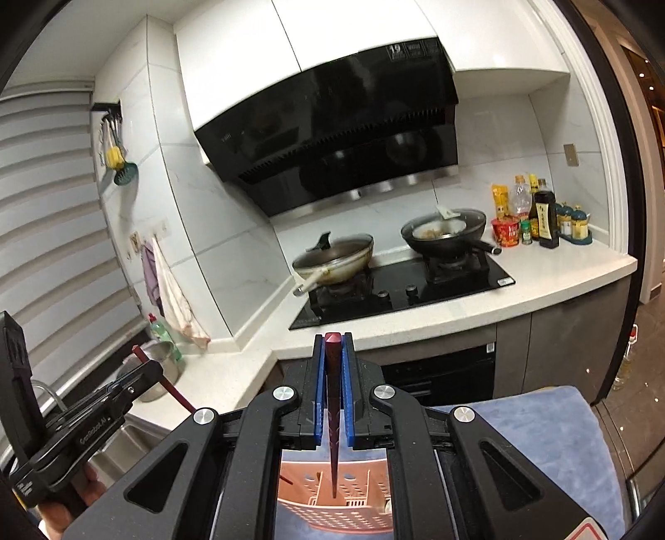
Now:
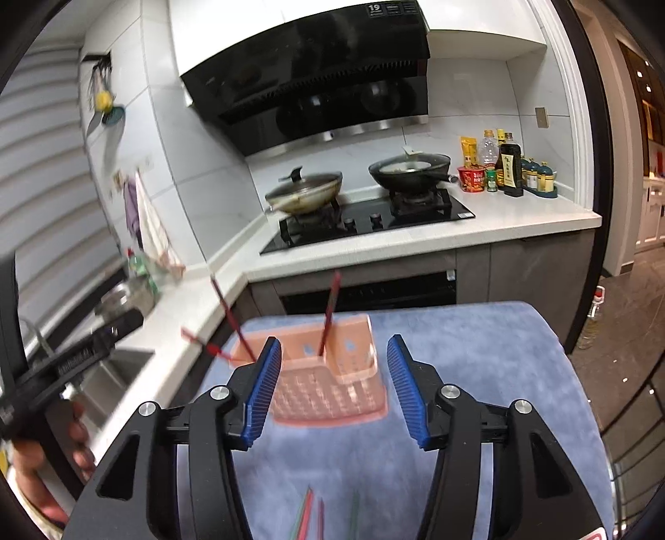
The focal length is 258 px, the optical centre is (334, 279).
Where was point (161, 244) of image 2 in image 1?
[183, 316]
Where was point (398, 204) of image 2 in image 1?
[433, 270]
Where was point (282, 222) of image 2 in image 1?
[311, 292]
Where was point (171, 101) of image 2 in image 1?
[185, 159]
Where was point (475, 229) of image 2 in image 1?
[516, 300]
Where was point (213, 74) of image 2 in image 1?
[228, 131]
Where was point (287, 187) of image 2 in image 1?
[316, 256]
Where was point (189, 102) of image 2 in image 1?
[206, 160]
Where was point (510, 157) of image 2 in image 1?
[545, 206]
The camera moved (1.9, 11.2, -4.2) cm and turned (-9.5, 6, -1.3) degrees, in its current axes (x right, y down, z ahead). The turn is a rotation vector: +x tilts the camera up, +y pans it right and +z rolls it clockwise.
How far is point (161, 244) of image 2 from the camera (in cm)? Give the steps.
Match in image 1: (183, 316)
Lens distortion: too large to triangulate
Depth by eye ~ 74.7 cm
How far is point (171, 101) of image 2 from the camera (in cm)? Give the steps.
Match in image 1: (185, 159)
Lens distortion: too large to triangulate
Depth by eye ~ 62.3 cm
